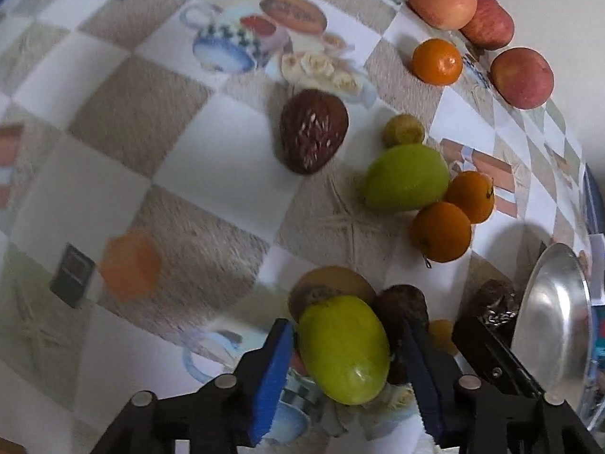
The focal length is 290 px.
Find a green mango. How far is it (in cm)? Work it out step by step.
Position in the image: (408, 176)
Edge pixels: (401, 145), (408, 210)
Apparent size = sqrt((408 - 401)**2 + (210 - 145)**2) = 65 px
True size ~ 3.5 cm
Distance from the camera = focal length * true size / apparent size = 290 * 3.5 / 65 = 15.6 cm
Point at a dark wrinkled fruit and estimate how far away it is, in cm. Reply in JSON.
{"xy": [313, 119], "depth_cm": 12.7}
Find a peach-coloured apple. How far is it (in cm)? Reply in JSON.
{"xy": [522, 75], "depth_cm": 23.6}
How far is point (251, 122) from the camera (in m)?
0.140
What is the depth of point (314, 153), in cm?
13.3
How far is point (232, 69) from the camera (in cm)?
13.7
